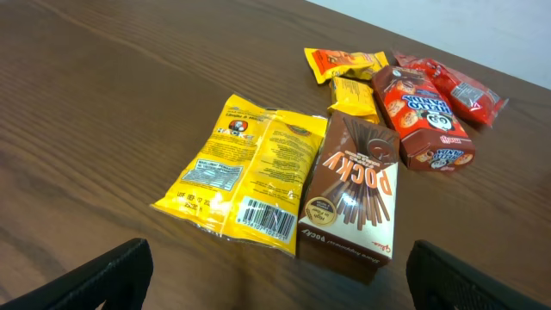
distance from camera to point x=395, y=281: 22.2 cm.
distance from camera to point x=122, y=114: 28.7 cm.
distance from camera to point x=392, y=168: 26.1 cm.
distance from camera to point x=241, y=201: 21.2 cm.
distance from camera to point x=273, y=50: 41.9 cm.
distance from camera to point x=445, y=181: 30.3 cm.
